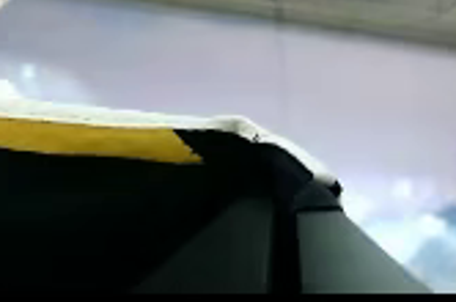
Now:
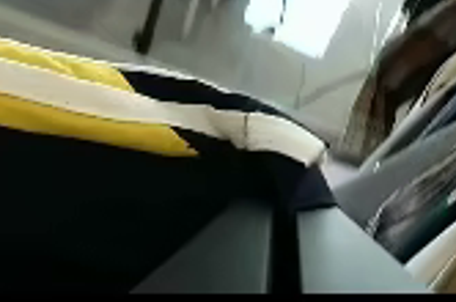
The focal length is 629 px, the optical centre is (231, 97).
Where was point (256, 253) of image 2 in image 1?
on the gripper
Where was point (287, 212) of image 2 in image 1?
on the gripper
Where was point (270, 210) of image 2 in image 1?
on the gripper
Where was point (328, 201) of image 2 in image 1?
on the gripper
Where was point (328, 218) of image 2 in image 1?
on the gripper
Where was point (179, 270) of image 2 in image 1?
on the gripper
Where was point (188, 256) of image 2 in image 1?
on the gripper
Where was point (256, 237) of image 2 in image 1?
on the gripper
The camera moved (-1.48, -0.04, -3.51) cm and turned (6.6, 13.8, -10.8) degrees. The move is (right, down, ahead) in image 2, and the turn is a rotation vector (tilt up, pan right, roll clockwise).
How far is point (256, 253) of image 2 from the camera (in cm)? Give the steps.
Match in image 1: it moves with the camera, so can't triangulate
Depth by eye ~ 11.7 cm
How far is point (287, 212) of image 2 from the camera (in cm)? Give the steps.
Match in image 1: it moves with the camera, so can't triangulate
Depth by eye ~ 14.4 cm
